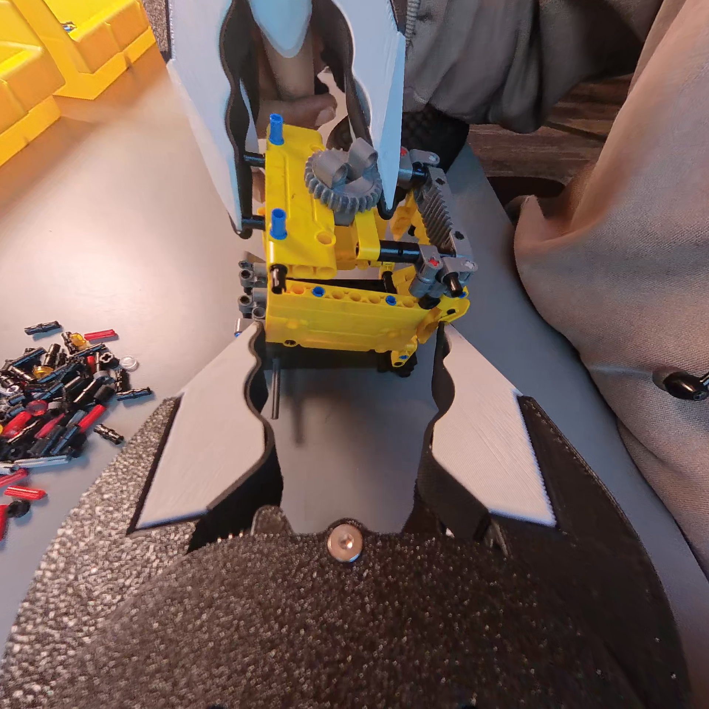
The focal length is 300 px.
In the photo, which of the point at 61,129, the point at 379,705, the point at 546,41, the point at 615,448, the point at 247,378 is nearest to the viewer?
the point at 379,705

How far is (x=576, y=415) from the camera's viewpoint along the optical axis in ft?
0.633

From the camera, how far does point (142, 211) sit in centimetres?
25.1

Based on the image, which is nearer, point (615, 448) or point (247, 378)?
point (247, 378)

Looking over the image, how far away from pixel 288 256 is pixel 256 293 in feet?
0.150

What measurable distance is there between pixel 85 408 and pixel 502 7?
405 millimetres

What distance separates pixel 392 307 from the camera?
0.117 meters

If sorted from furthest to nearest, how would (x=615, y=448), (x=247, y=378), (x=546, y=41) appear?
(x=546, y=41), (x=615, y=448), (x=247, y=378)

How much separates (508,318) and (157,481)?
0.773ft

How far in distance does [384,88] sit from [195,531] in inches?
5.97

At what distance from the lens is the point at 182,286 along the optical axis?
0.217 meters

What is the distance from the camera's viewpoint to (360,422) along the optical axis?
0.179 meters

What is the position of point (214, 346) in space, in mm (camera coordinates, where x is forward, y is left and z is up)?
(196, 92, 5)

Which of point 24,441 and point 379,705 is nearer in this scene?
point 379,705

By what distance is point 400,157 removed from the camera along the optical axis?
0.436 feet

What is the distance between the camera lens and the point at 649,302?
15.8 cm

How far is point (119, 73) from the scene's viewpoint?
1.171 ft

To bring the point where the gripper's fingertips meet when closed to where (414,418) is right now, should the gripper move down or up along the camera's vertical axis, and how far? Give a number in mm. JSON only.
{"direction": "down", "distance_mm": 54}

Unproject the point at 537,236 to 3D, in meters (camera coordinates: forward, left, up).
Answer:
(0.235, -0.145, 0.093)

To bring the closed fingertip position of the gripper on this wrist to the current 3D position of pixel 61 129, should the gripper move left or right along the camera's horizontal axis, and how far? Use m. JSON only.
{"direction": "left", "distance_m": 0.292}

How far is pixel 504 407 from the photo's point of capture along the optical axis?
0.086 metres

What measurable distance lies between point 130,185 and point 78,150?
0.259 feet

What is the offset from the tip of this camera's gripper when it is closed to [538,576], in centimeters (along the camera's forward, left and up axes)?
(-10.1, -3.2, -5.3)

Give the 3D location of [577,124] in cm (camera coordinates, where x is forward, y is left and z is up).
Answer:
(195.2, -146.5, 151.1)

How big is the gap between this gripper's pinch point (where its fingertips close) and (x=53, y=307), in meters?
0.208

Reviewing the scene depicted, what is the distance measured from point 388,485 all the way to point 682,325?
0.548ft

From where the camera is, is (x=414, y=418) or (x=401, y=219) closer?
(x=401, y=219)
